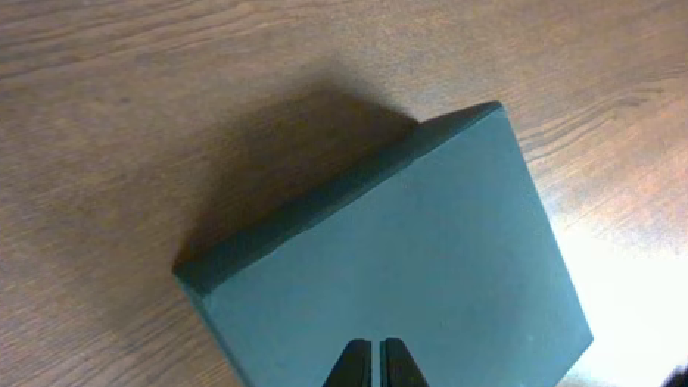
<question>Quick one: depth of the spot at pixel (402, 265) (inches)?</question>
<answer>9.7 in.</answer>
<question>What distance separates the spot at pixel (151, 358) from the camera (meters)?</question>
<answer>0.273 m.</answer>
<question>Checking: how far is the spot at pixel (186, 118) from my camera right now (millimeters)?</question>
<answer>284 mm.</answer>
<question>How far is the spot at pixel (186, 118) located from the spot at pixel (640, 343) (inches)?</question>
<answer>19.5 in.</answer>
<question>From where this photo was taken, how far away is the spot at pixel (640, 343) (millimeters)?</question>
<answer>482 mm.</answer>
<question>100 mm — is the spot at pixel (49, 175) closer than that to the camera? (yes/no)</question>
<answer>No.</answer>
